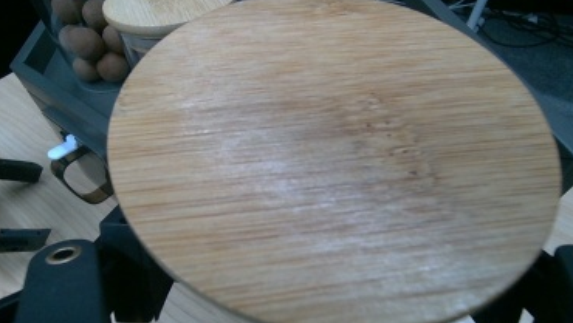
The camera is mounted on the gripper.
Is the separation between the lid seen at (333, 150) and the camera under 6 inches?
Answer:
Yep.
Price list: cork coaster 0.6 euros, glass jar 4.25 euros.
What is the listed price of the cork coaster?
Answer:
0.6 euros
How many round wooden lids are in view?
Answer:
Two
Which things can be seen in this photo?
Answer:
Round wooden lids, a container of brown balls, a dark tray, black gripper parts, cables
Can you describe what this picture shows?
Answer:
A round, light wooden lid fills most of a close-up view, with a second wooden lid and a clear container of brown balls behind it and black gripper parts at the lower edges.
